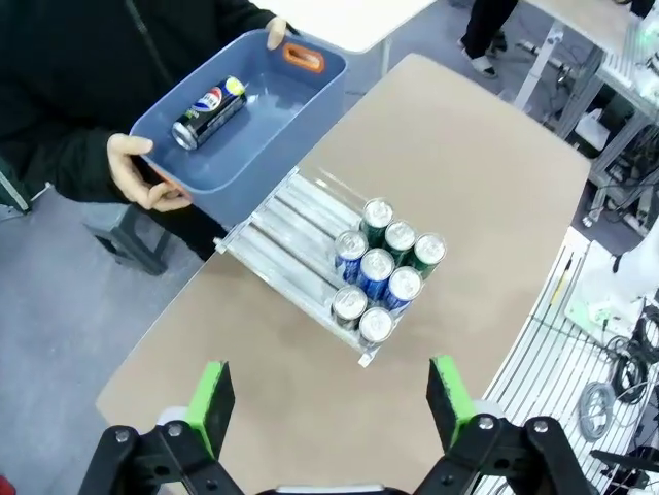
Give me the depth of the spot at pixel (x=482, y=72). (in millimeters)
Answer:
2104 mm
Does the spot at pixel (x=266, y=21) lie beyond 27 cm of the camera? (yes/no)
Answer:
Yes
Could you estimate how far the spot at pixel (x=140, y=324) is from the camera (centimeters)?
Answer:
156.6 cm
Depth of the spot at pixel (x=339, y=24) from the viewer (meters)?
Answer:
1.006 m
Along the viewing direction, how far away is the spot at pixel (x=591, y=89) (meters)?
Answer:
1.280 m
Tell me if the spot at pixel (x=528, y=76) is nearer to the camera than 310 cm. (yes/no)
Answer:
Yes
